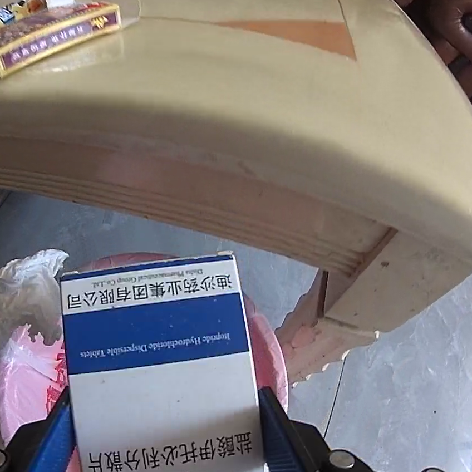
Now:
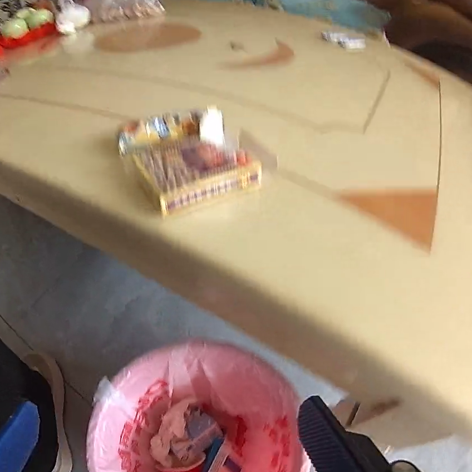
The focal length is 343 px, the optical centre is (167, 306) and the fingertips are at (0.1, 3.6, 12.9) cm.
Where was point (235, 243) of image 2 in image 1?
[94, 74]
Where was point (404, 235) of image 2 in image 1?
[317, 48]
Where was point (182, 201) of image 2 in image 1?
[21, 52]
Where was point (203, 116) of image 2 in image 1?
out of view
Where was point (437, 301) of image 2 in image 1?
[386, 98]
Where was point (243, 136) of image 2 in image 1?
out of view
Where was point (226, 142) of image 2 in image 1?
[77, 1]
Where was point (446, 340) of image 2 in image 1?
[418, 133]
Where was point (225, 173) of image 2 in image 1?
[73, 18]
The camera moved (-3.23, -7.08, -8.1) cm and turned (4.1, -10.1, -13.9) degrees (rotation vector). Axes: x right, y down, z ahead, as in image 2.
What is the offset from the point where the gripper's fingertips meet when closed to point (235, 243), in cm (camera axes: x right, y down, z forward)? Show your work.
Same point in image 1: (94, 74)
Lens distortion: too large to triangulate
Estimated depth ~ 24.2 cm
Right of the camera ~ 5.0 cm
Down from the camera ~ -4.6 cm
From the fingertips = (right, down, depth) - fingertips = (5.0, -4.6, 24.2) - (0.1, 3.6, 12.9) = (4.9, -8.2, 11.3) cm
Between the fingers? no
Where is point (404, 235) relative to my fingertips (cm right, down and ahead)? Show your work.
Same point in image 1: (317, 48)
Lens distortion: too large to triangulate
Estimated depth ~ 23.3 cm
Right of the camera ~ 19.9 cm
Down from the camera ~ -6.0 cm
From the fingertips = (right, down, depth) - fingertips = (19.9, -6.0, 23.3) - (0.1, 3.6, 12.9) = (19.8, -9.6, 10.4) cm
Between the fingers? no
